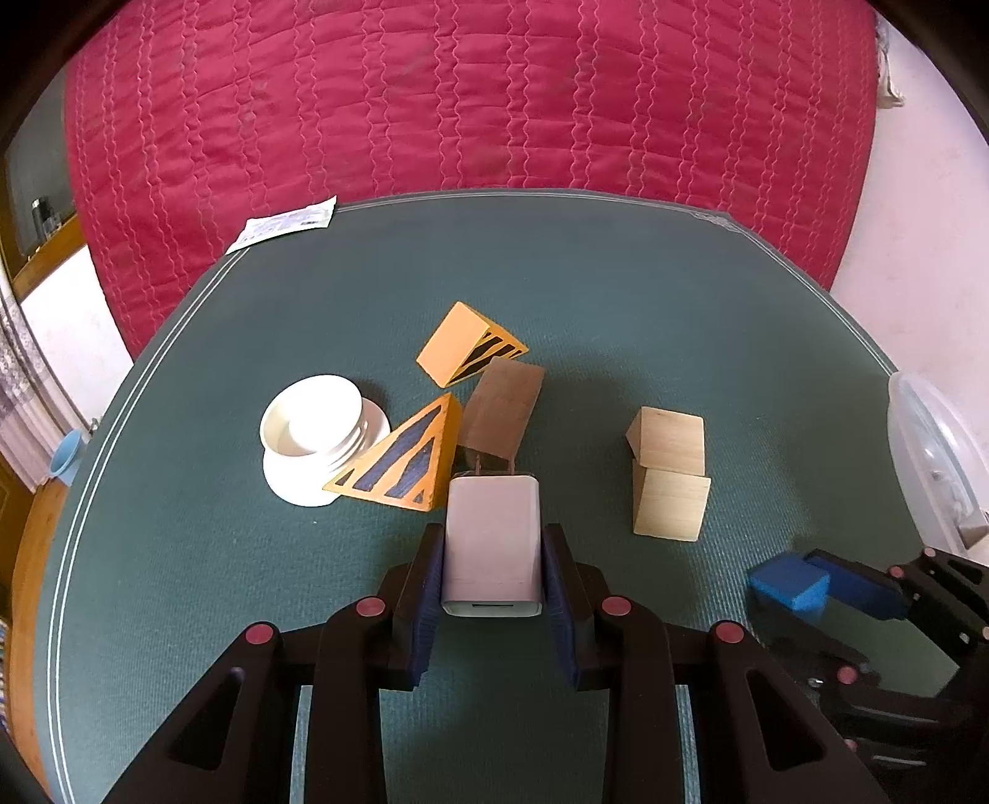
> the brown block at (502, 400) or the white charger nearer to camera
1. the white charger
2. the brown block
1.
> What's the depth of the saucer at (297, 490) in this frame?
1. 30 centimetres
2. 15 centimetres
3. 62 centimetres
2.
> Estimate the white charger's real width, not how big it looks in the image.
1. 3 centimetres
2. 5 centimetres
1.
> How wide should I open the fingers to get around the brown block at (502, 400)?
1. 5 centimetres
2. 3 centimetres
2.
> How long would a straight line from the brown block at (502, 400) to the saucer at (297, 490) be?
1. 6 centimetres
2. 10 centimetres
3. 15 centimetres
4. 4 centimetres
2.
